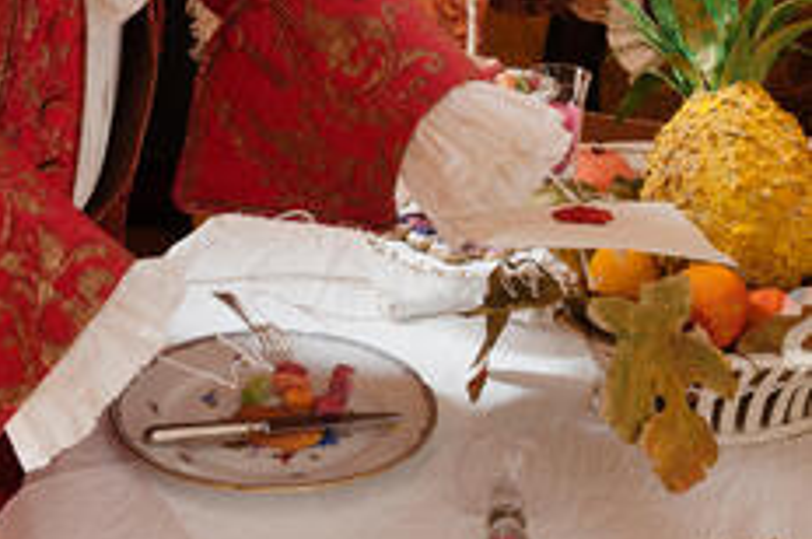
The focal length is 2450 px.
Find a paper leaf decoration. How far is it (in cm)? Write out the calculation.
Pixel: (663, 379)
Endpoints: (645, 285), (684, 488)
Apparent span = √((684 - 645)² + (488 - 285)²) = 207 px
Physical span ≈ 15.6 cm
Distance = focal length · physical span / apparent span = 2450 · 15.6 / 207 = 184.6 cm
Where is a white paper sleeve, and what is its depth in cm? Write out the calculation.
Pixel: (99, 362)
Endpoints: (19, 460), (176, 264)
Apparent span = √((176 - 19)² + (460 - 264)²) = 251 px
Physical span ≈ 18.6 cm
Distance = focal length · physical span / apparent span = 2450 · 18.6 / 251 = 181.6 cm
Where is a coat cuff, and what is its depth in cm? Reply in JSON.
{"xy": [313, 89], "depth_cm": 215.1}
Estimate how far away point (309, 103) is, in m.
2.150
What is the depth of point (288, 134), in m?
2.158
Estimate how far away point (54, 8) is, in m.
2.029
